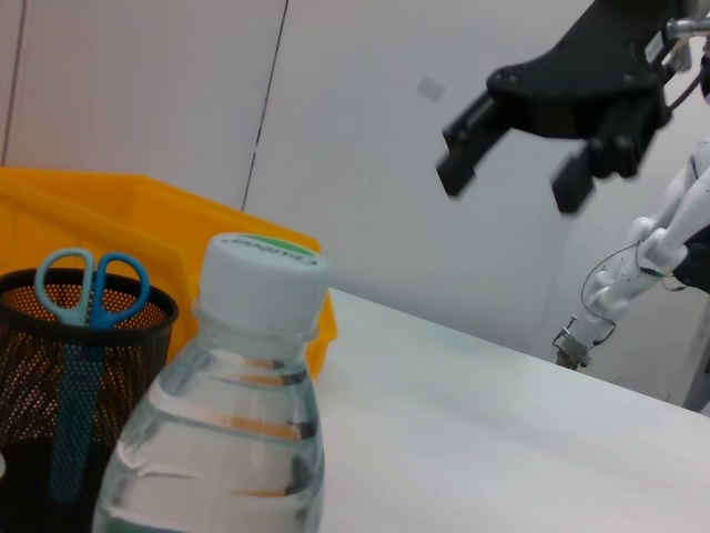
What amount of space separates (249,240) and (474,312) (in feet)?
2.308

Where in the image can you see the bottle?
(239,422)

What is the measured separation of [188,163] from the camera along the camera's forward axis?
72.4 cm

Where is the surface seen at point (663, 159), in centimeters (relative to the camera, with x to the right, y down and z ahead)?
(105.3, -36.6, 227.2)

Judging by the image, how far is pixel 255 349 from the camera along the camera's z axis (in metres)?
0.165

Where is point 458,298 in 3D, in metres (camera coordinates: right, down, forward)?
(0.140, 0.036, 0.850)

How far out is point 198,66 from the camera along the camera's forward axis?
0.683 meters

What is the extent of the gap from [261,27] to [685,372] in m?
1.779

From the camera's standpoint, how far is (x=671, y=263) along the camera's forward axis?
1.795m

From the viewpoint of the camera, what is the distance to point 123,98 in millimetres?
589

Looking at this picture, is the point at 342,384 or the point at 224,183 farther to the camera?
the point at 224,183

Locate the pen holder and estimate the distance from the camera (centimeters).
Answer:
[44,379], 28.7 centimeters

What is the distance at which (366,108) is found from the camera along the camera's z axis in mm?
827

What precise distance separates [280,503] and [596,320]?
1.917 meters

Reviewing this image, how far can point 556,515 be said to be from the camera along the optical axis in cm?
44.2

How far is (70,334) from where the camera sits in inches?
11.03

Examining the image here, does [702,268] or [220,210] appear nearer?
[220,210]

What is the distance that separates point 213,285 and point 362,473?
29.9cm
